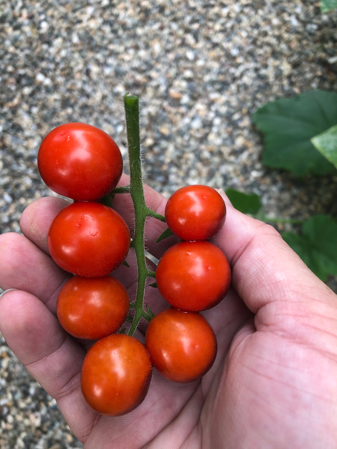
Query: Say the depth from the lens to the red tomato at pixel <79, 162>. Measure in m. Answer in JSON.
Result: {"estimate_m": 0.174}
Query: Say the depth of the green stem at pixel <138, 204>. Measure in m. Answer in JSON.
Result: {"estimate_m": 0.191}
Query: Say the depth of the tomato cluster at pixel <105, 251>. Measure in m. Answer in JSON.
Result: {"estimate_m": 0.175}
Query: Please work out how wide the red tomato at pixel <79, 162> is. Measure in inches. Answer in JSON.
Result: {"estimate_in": 1.1}
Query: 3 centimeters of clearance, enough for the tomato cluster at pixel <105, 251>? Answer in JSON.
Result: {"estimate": false}
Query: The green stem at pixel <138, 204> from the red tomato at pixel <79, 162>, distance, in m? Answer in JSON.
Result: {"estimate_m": 0.027}
